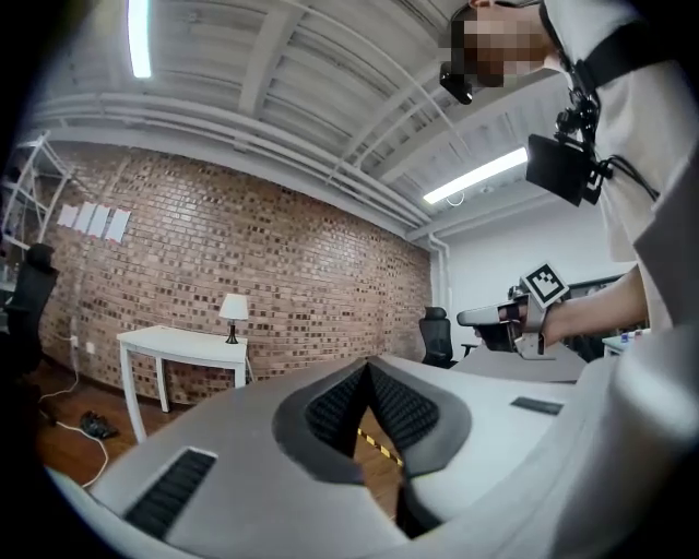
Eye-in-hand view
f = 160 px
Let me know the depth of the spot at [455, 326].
253.8 cm
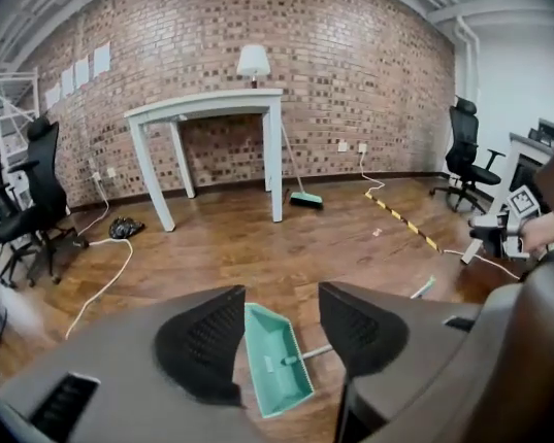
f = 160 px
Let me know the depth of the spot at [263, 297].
57.6 cm
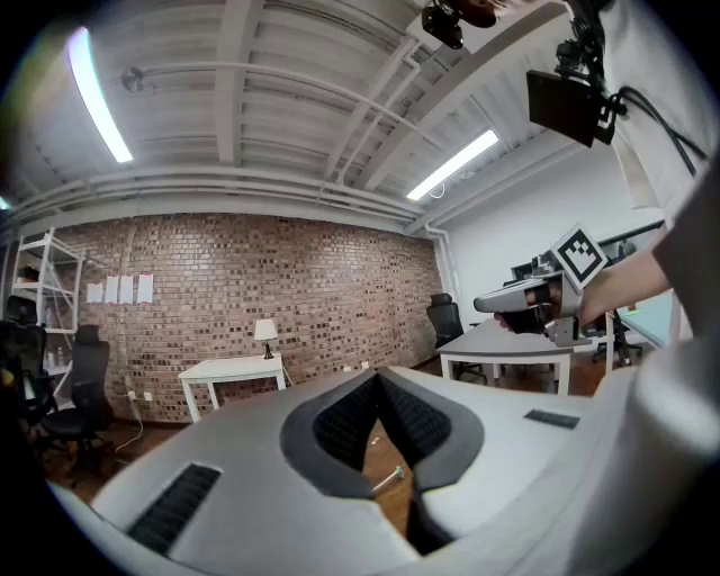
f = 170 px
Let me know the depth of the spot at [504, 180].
162.9 cm
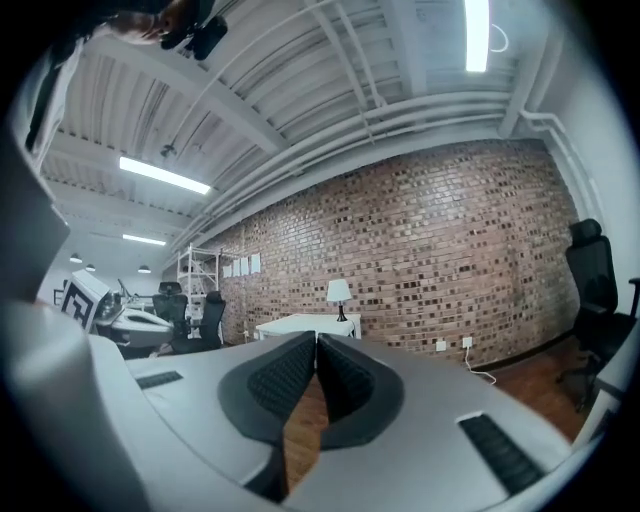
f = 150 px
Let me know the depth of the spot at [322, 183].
177.1 cm
